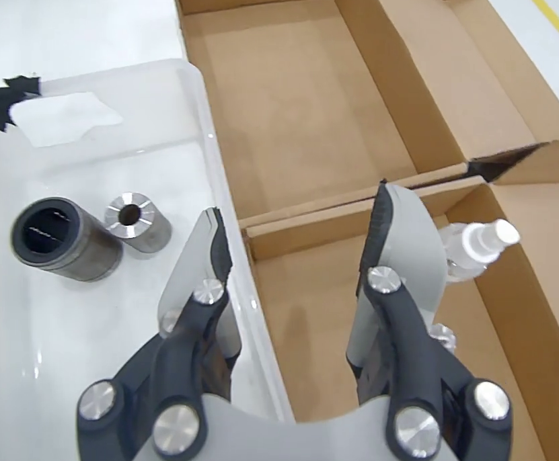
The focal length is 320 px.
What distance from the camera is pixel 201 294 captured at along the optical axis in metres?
0.092

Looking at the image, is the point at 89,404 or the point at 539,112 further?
the point at 539,112

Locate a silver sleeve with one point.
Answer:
(137, 220)

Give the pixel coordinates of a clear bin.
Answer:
[194,89]

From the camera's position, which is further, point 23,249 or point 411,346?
point 23,249

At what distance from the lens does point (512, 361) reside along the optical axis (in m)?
0.272

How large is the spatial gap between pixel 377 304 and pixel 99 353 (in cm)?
27.5

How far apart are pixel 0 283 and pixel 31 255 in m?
0.096

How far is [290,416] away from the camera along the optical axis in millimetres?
183

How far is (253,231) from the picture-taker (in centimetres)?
24.2

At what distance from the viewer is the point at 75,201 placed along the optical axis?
0.319m

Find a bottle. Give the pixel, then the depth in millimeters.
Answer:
[477, 250], 186 millimeters

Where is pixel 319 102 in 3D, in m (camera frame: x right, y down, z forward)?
(0.043, -0.147, 0.357)

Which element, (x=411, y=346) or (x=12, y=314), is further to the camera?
(x=12, y=314)

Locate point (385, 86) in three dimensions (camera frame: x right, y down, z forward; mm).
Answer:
(120, -166, 349)

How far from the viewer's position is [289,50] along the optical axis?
1.241ft

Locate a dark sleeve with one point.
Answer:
[63, 244]

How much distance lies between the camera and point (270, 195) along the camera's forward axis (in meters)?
0.322

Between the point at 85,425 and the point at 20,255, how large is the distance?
0.704 feet

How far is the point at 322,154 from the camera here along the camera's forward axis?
337 mm

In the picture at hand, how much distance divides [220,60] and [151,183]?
168mm
